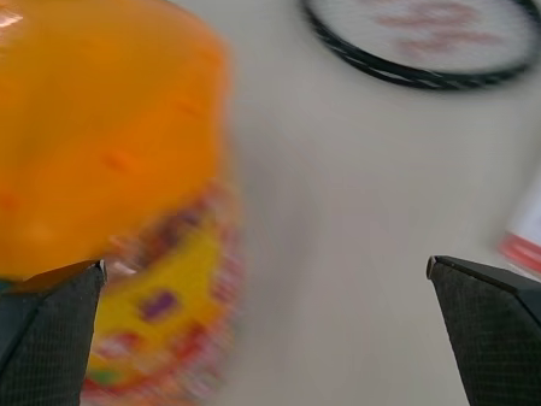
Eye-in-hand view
I need to know: is the spot at pixel x=469, y=290 over 2.1 inches from the camera? Write 1 for yes and 0 for no.
1
Depth of the spot at pixel x=474, y=384 from the viewer? Answer in a sentence.
From where the picture was taken, the spot at pixel x=474, y=384 is about 3.3 inches away.
camera to the spot at pixel x=463, y=311 distance pls
Answer in a sentence.
From the look of it, the spot at pixel x=463, y=311 is 3.6 inches from the camera.
